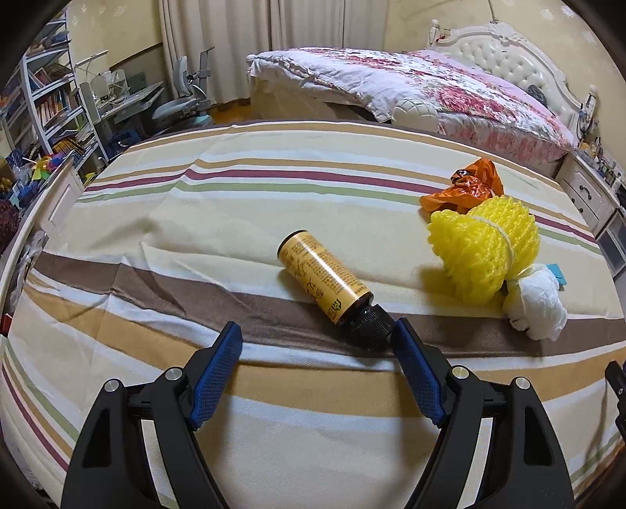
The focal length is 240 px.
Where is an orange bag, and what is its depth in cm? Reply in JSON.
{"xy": [477, 183], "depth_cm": 14.3}
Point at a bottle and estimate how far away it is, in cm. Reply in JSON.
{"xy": [337, 292], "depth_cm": 11.1}
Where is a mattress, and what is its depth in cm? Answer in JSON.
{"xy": [164, 251], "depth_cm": 15.0}
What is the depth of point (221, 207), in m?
0.176
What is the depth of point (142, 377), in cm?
9.8
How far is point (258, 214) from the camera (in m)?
0.170
